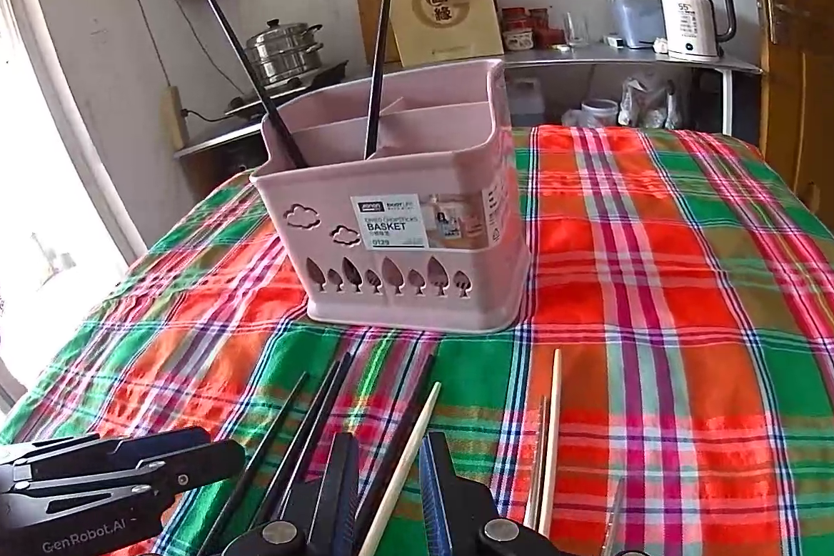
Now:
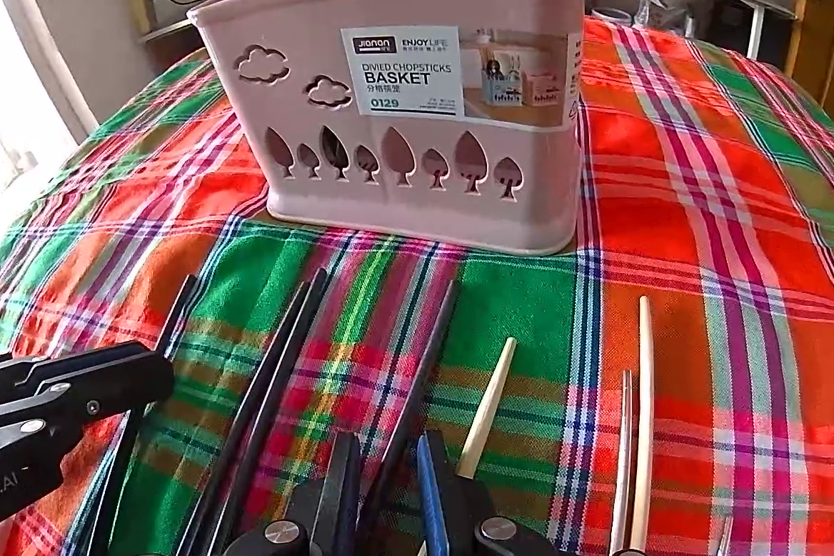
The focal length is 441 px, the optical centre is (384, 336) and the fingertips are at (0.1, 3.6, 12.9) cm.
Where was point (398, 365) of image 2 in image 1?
[395, 408]
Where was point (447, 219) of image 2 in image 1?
[428, 314]
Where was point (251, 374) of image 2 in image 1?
[301, 419]
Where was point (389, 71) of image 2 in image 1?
[381, 222]
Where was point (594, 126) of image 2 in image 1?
[543, 232]
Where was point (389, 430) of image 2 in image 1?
[389, 445]
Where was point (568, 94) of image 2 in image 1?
[489, 226]
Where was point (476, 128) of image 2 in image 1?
[437, 254]
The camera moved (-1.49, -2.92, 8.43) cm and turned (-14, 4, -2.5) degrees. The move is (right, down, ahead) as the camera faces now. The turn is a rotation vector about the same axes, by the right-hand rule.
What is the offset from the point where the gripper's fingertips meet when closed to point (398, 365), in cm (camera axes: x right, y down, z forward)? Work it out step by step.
In image 1: (395, 408)
Lens distortion: small
Without the rotation = (395, 408) rotated by (14, -4, 2.5) degrees = (363, 299)
Disparity in y = 299 - 365 = -66 px
Pixels from centre = 299 - 336 = -37 px
Depth = (focal length * move down - pixels from centre * move ahead) / disparity = (441 * (-2.92) - (-37) * 8.43) / (-66) = (-1287.72 - (-311.91)) / (-66) = -975.81 / (-66) = 14.8 cm
Right of the camera = (x - centre x) * depth / focal length = (398 - 384) * 14.8 / 441 = 0.5 cm
Down from the camera = (y - centre y) * depth / focal length = (365 - 336) * 14.8 / 441 = 1.0 cm
From the fingertips = (right, down, depth) - fingertips = (0.5, 1.0, 14.8) - (0.1, 3.6, 12.9) = (0.4, -2.6, 1.9) cm
Between the fingers? no
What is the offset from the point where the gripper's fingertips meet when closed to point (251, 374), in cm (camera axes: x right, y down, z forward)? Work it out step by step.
In image 1: (301, 419)
Lens distortion: small
Without the rotation = (301, 419) rotated by (14, -4, 2.5) degrees = (269, 306)
Disparity in y = 306 - 374 = -68 px
Pixels from centre = 306 - 336 = -30 px
Depth = (focal length * move down - pixels from centre * move ahead) / disparity = (441 * (-2.92) - (-30) * 8.43) / (-68) = (-1287.72 - (-252.9)) / (-68) = -1034.82 / (-68) = 15.2 cm
Right of the camera ≈ -4.8 cm
Down from the camera ≈ 1.3 cm
From the fingertips = (right, down, depth) - fingertips = (-4.8, 1.3, 15.2) - (0.1, 3.6, 12.9) = (-4.9, -2.3, 2.3) cm
Between the fingers? no
